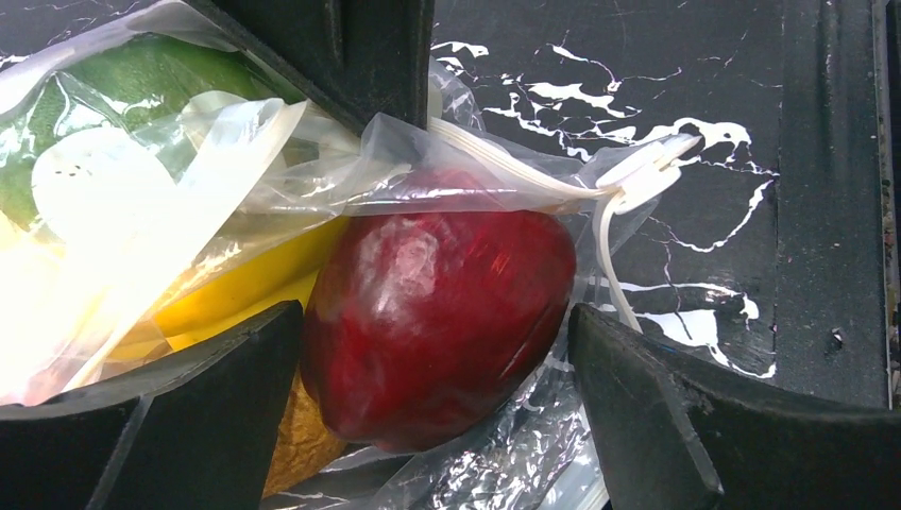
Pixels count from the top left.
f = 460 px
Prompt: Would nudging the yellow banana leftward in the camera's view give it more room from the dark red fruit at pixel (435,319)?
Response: Yes.

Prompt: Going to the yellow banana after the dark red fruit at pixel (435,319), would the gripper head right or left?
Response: Left.

